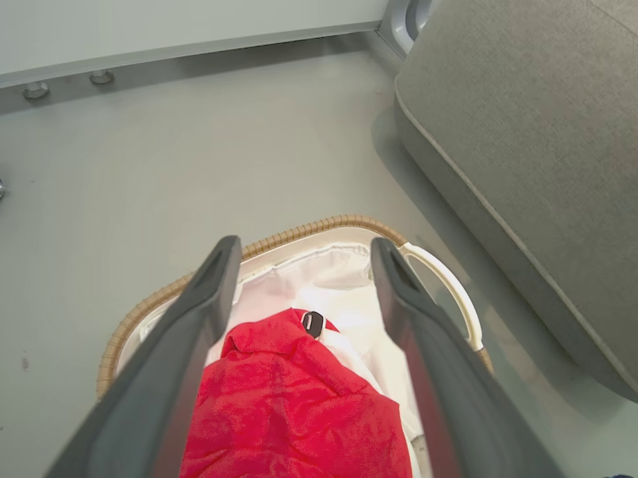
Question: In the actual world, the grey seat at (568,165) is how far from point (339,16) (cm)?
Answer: 49.9 centimeters or so.

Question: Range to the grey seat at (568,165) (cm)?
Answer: It's about 33.9 centimeters away.

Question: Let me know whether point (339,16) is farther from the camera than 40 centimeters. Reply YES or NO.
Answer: YES

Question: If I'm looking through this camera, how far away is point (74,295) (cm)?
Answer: I'd say 37.4 centimeters.

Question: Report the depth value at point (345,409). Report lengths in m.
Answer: About 0.281 meters.

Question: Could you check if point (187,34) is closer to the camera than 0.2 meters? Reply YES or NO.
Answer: NO

